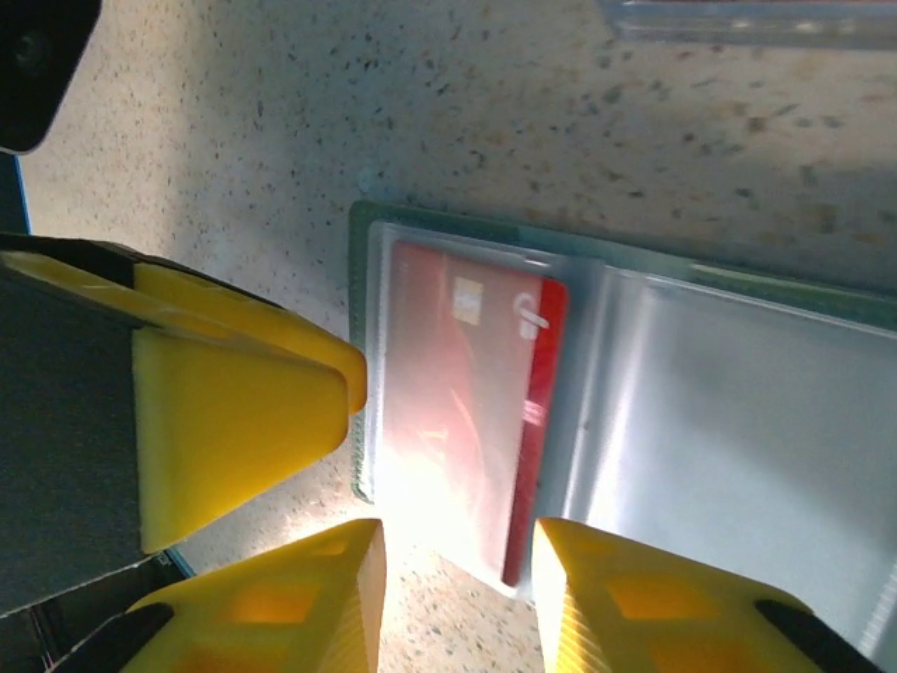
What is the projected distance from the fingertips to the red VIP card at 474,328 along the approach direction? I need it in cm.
5.6cm
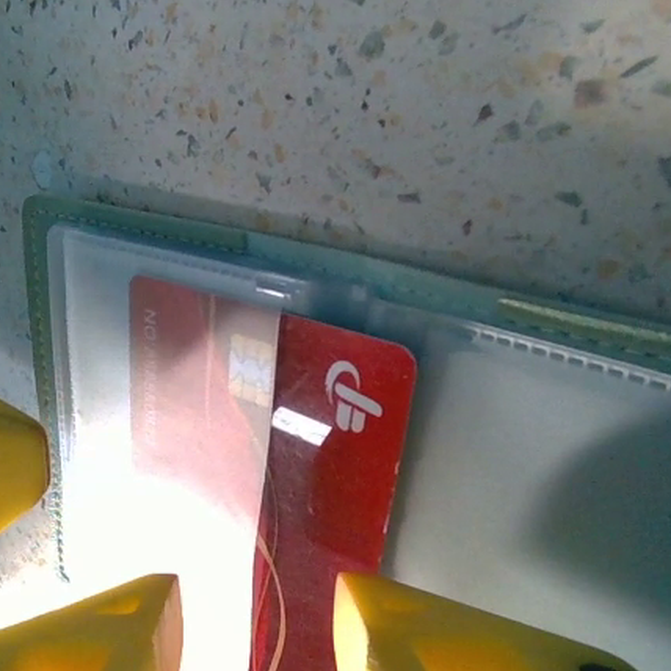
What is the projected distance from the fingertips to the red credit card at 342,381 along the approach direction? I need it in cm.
1.7cm
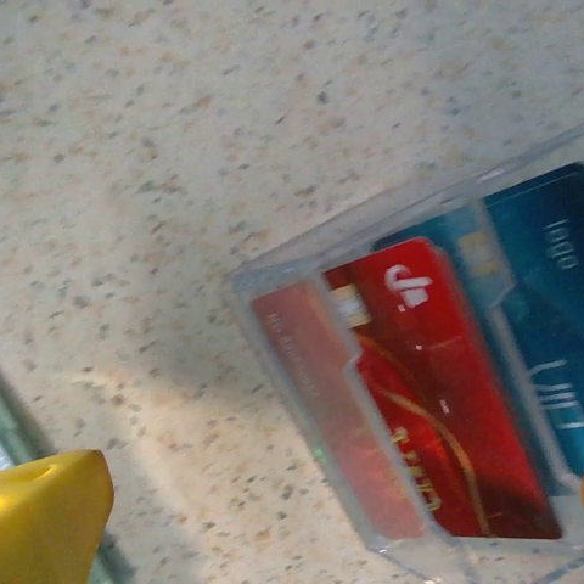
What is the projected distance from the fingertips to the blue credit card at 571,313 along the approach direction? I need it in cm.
3.3cm
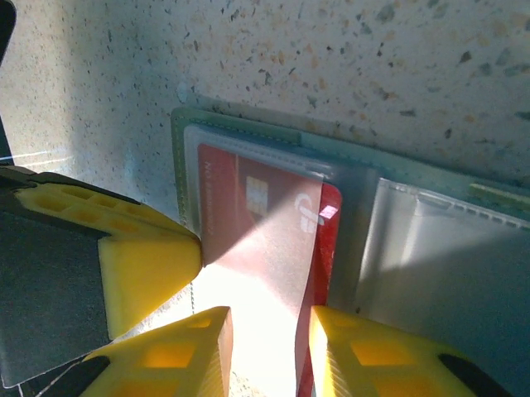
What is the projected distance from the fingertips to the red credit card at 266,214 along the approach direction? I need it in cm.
1.9cm
